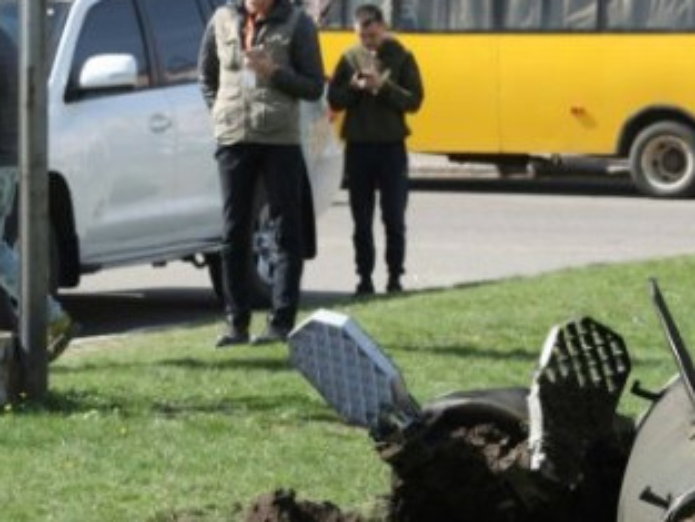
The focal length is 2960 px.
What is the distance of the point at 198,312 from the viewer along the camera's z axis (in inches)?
682

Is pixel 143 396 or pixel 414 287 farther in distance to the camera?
pixel 414 287

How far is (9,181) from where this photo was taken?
41.9 ft

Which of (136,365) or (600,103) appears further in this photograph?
(600,103)

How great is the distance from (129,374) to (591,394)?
16.7 feet

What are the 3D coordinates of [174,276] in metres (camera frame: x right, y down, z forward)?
(-1.13, 0.10, 19.41)

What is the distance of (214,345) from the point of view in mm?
14064

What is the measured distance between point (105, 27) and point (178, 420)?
220 inches

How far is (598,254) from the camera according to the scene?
68.7ft

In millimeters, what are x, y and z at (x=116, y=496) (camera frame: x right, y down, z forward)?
(-760, 776, 9792)

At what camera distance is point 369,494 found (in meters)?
9.87

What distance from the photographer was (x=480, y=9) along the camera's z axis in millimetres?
27994

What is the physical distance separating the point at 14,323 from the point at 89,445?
1901 millimetres

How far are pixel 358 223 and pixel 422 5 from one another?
11.4 meters

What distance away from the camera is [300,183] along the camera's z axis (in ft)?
47.0

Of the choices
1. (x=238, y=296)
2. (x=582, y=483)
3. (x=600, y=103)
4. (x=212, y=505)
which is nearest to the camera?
(x=582, y=483)

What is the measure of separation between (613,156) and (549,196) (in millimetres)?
737

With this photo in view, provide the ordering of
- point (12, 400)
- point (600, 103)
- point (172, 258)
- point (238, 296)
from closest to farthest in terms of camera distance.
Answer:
point (12, 400)
point (238, 296)
point (172, 258)
point (600, 103)

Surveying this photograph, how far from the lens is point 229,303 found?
1399 centimetres

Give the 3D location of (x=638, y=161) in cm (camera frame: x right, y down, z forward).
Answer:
(266, -92, 2709)

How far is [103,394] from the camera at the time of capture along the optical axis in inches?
479

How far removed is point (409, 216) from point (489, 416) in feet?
52.7

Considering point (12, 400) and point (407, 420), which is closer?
point (407, 420)
